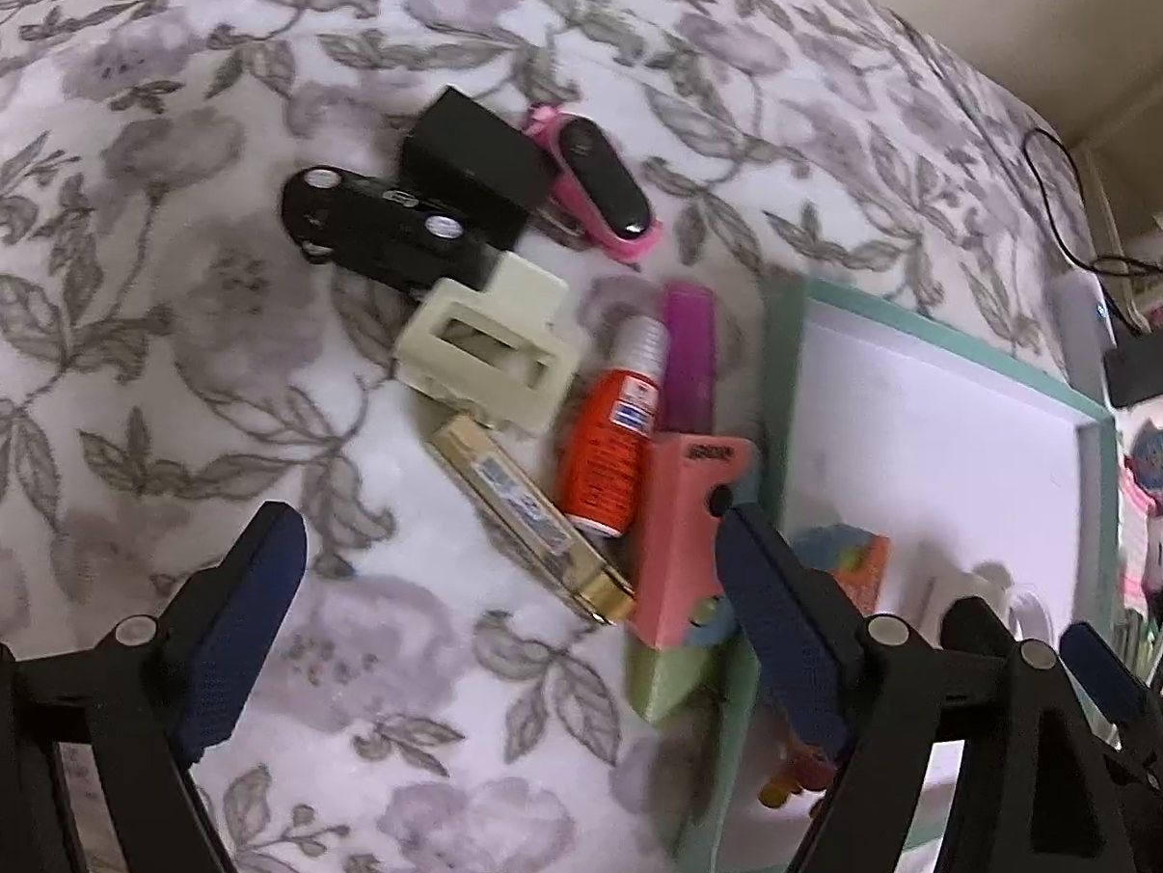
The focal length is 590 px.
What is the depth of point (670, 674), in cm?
16.8
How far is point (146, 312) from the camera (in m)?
0.19
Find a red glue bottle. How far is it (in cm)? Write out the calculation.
Position in the image: (603, 465)
Opposite edges: (580, 416), (653, 431)
Apparent size = √((653 − 580)² + (431 − 416)²) = 75 px
True size ≈ 2.5 cm
Distance from the camera = focal length × true size / apparent size = 590 × 2.5 / 75 = 19.7 cm
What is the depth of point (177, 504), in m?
0.17
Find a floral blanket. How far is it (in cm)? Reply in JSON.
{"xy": [40, 343], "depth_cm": 17.6}
